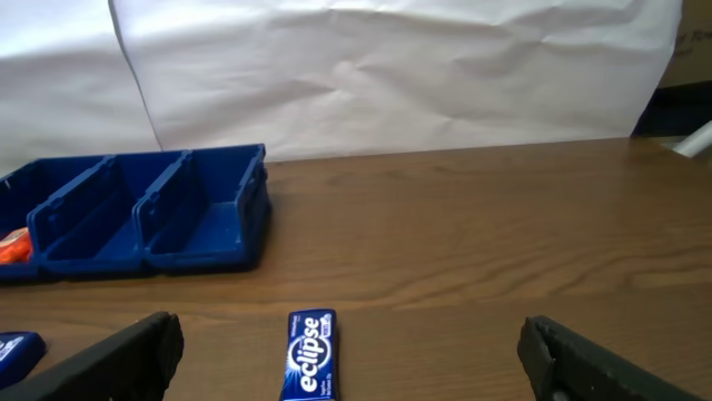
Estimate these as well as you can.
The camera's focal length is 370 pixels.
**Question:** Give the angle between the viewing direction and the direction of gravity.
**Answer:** About 60 degrees

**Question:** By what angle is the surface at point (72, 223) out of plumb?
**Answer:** About 2 degrees

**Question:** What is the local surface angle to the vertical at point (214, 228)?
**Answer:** About 89 degrees

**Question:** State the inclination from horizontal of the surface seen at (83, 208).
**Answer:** About 89 degrees

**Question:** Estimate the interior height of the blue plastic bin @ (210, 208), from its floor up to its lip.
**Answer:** About 8.0 cm

